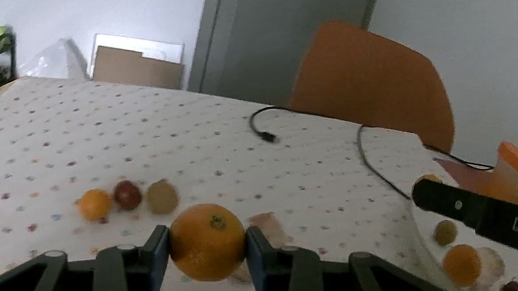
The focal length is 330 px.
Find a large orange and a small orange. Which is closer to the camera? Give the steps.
Large orange: pixel (206, 236), depth: about 13.9 cm
Small orange: pixel (96, 204), depth: about 23.9 cm
Compare the depths: 13.9 < 23.9
Closer to the camera: large orange
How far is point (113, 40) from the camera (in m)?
1.582
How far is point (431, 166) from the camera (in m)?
0.475
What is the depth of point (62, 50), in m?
1.413
